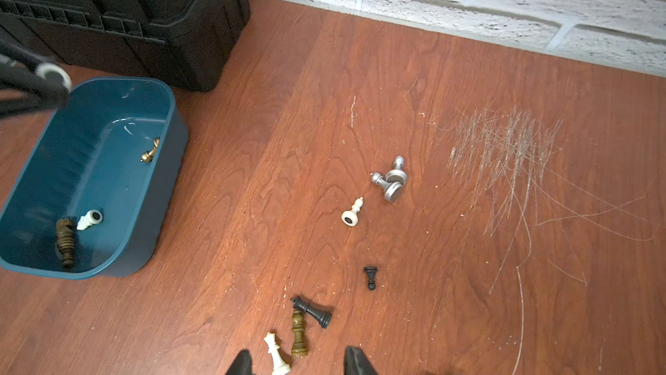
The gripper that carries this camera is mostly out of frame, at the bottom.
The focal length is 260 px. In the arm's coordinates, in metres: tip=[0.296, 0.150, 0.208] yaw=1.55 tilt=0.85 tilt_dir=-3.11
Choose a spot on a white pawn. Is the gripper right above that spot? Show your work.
White pawn: at (353, 212)
Going straight down, the gripper lands at: (313, 342)
Offset right in the picture ≈ 0.048 m
Offset up in the picture ≈ 0.134 m
Picture right, in the arm's axes = (cos(yaw), sin(yaw)) = (cos(1.55), sin(1.55)) = (0.021, 1.000)
Picture up, in the arm's axes = (-sin(yaw), cos(yaw)) = (-1.000, 0.021)
Move = offset right * picture right + offset up * picture up = 0.048 * (0.021, 1.000) + 0.134 * (-1.000, 0.021) = (-0.133, 0.051) m
Target = tip + move = (0.296, 0.150) + (-0.133, 0.051) = (0.163, 0.201) m
Length of the move = sqrt((-0.133)^2 + 0.051^2) = 0.142 m
Lined up (within 0.02 m)? 0.142 >= 0.02, so no
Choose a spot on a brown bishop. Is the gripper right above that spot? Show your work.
Brown bishop: at (298, 334)
Going straight down, the gripper lands at: (313, 342)
Offset right in the picture ≈ -0.015 m
Offset up in the picture ≈ 0.007 m
Picture right, in the arm's axes = (cos(yaw), sin(yaw)) = (cos(1.55), sin(1.55)) = (0.021, 1.000)
Picture up, in the arm's axes = (-sin(yaw), cos(yaw)) = (-1.000, 0.021)
Move = offset right * picture right + offset up * picture up = -0.015 * (0.021, 1.000) + 0.007 * (-1.000, 0.021) = (-0.007, -0.015) m
Target = tip + move = (0.296, 0.150) + (-0.007, -0.015) = (0.289, 0.135) m
Length of the move = sqrt((-0.007)^2 + (-0.015)^2) = 0.017 m
Lined up (within 0.02 m)? 0.017 < 0.02, so yes
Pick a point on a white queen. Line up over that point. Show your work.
White queen: at (277, 356)
Going straight down, the gripper lands at: (313, 342)
Offset right in the picture ≈ -0.037 m
Offset up in the picture ≈ -0.013 m
Picture right, in the arm's axes = (cos(yaw), sin(yaw)) = (cos(1.55), sin(1.55)) = (0.021, 1.000)
Picture up, in the arm's axes = (-sin(yaw), cos(yaw)) = (-1.000, 0.021)
Move = offset right * picture right + offset up * picture up = -0.037 * (0.021, 1.000) + (-0.013) * (-1.000, 0.021) = (0.012, -0.037) m
Target = tip + move = (0.296, 0.150) + (0.012, -0.037) = (0.308, 0.113) m
Length of the move = sqrt(0.012^2 + (-0.037)^2) = 0.039 m
Already lined up (within 0.02 m)? 0.039 >= 0.02, so no
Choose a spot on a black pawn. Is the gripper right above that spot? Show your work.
Black pawn: at (371, 276)
Going straight down, the gripper lands at: (313, 342)
Offset right in the picture ≈ 0.065 m
Offset up in the picture ≈ 0.063 m
Picture right, in the arm's axes = (cos(yaw), sin(yaw)) = (cos(1.55), sin(1.55)) = (0.021, 1.000)
Picture up, in the arm's axes = (-sin(yaw), cos(yaw)) = (-1.000, 0.021)
Move = offset right * picture right + offset up * picture up = 0.065 * (0.021, 1.000) + 0.063 * (-1.000, 0.021) = (-0.062, 0.066) m
Target = tip + move = (0.296, 0.150) + (-0.062, 0.066) = (0.234, 0.216) m
Length of the move = sqrt((-0.062)^2 + 0.066^2) = 0.091 m
Lined up (within 0.02 m)? 0.091 >= 0.02, so no
